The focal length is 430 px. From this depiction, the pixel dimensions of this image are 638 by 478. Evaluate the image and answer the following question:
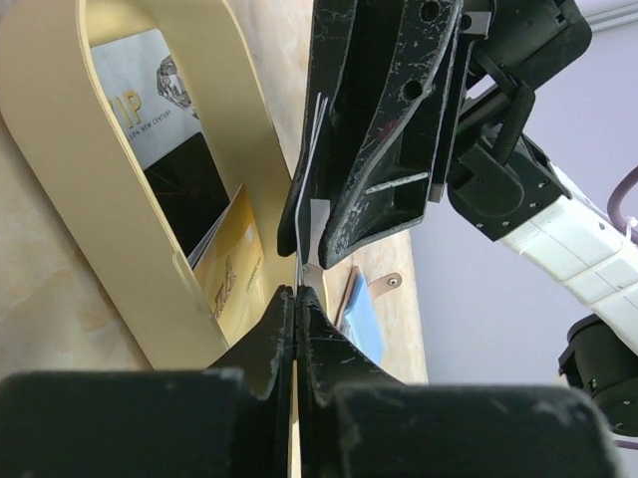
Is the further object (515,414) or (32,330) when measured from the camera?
(32,330)

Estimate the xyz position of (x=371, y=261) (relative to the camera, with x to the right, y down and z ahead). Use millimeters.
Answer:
(65, 28, 545)

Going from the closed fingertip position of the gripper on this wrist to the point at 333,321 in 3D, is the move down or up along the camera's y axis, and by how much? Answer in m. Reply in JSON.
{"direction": "down", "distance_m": 0.053}

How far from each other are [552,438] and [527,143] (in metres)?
0.314

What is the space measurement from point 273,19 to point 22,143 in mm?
277

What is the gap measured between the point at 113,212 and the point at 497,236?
0.266 m

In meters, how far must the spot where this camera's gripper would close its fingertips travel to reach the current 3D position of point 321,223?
0.044

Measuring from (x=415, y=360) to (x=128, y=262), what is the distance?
0.681 meters

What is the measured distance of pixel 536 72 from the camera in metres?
0.260

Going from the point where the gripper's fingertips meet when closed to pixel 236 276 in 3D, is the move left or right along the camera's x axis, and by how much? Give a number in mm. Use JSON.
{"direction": "left", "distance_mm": 31}

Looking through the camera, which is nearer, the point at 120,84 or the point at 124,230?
the point at 124,230

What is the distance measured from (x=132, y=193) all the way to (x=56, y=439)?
0.323 feet

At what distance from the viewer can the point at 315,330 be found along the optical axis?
101mm

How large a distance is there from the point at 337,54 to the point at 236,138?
0.205 feet

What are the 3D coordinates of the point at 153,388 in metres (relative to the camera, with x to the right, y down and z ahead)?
(-0.013, 0.011, 0.032)

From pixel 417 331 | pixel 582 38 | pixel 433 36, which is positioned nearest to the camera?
pixel 433 36

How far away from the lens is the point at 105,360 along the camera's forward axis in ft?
0.483

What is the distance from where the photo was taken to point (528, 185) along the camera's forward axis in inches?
11.38

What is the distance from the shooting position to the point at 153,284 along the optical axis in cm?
13.5

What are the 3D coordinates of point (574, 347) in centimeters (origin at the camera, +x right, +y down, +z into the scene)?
(25.0, 10.6, 43.4)

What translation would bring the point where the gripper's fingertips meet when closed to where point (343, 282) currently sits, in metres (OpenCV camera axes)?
(0.032, 0.023, 0.274)

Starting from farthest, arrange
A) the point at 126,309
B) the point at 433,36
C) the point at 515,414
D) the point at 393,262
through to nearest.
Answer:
1. the point at 393,262
2. the point at 433,36
3. the point at 126,309
4. the point at 515,414

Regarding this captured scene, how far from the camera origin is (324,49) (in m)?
0.184

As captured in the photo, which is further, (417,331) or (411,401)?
(417,331)

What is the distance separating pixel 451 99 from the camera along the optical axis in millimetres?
207

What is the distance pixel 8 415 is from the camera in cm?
3.0

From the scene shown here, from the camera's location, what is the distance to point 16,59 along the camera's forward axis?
110 millimetres
